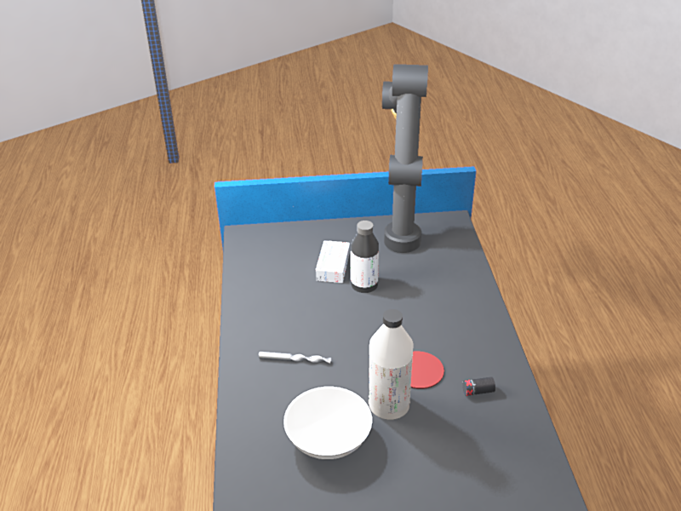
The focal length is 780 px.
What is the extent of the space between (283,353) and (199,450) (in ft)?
2.810

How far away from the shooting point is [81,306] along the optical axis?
2.593m

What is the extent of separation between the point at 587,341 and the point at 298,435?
4.799ft

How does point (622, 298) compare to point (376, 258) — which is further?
point (622, 298)

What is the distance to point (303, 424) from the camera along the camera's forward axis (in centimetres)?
125.7

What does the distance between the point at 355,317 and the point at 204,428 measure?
2.903 ft

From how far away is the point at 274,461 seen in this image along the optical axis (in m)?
1.214

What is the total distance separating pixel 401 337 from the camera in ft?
3.912

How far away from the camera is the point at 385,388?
4.052 feet

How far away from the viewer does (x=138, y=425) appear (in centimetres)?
218.4

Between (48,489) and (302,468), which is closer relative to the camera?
(302,468)

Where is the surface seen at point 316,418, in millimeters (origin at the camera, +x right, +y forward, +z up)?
(-40, 1271, -267)

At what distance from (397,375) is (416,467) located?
0.471 feet

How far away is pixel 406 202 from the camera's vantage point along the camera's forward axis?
157.4 centimetres

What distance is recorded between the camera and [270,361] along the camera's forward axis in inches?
54.59

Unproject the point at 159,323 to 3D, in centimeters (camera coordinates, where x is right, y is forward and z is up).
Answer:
(-58.8, 252.1, -22.0)

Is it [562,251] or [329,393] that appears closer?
[329,393]
